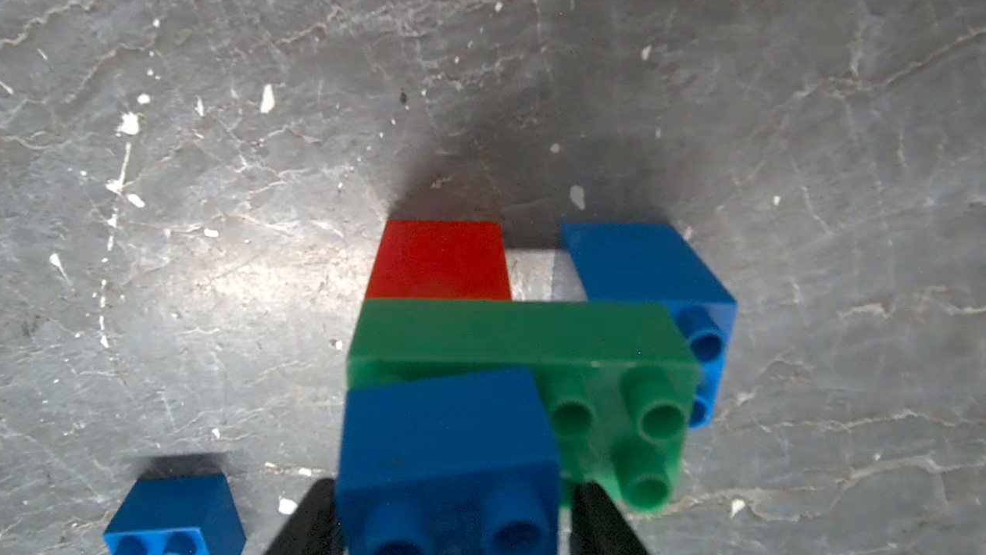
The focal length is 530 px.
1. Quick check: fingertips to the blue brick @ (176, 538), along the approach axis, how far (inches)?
It's 1.6 in.
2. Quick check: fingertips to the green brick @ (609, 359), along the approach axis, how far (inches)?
It's 0.3 in.
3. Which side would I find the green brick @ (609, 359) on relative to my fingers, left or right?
Confirmed: right.
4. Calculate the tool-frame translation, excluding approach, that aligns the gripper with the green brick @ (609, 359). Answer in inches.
Move 1.0 in right and 1.0 in up.
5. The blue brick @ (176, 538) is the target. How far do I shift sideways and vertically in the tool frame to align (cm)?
The gripper should go 9.1 cm left and 7.3 cm down.
